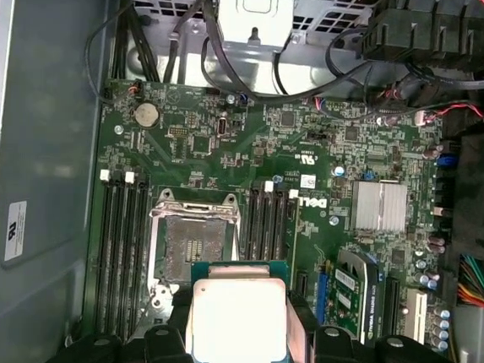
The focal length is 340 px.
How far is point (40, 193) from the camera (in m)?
0.199
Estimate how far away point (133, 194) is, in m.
0.286
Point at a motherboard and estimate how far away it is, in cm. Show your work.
Pixel: (209, 175)
Opposite edges: (93, 206), (432, 234)
Apparent size = √((432 − 93)² + (234 − 206)²) = 340 px
True size ≈ 30.2 cm
Depth = focal length × true size ÷ apparent size = 340 × 30.2 ÷ 340 = 30.2 cm
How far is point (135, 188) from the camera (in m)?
0.285
